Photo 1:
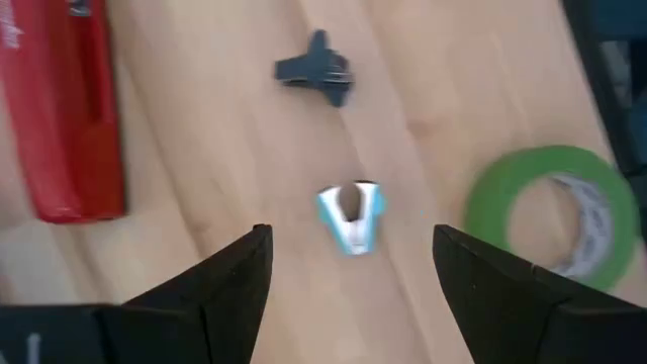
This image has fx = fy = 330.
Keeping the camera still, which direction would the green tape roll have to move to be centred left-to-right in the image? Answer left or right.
left
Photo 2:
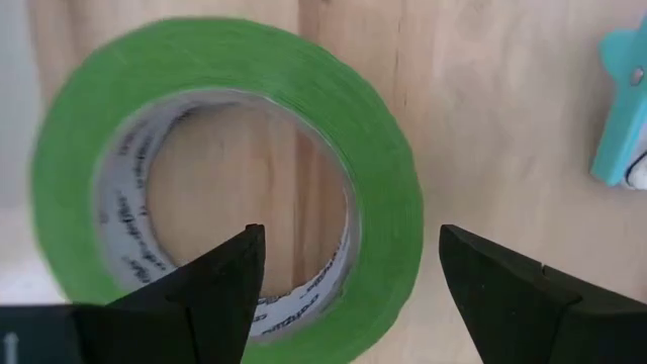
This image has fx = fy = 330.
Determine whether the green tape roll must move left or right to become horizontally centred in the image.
right
